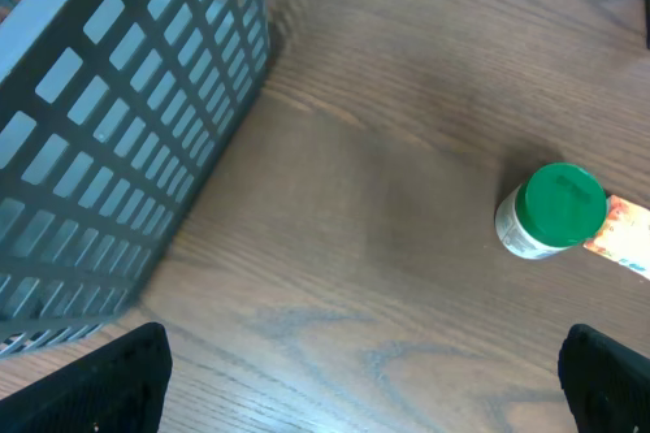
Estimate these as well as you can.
In the left-right direction, the jar is displaced from the claw by 148 mm to the right.
The approach-axis offset between the TCP and the jar is 222 mm.
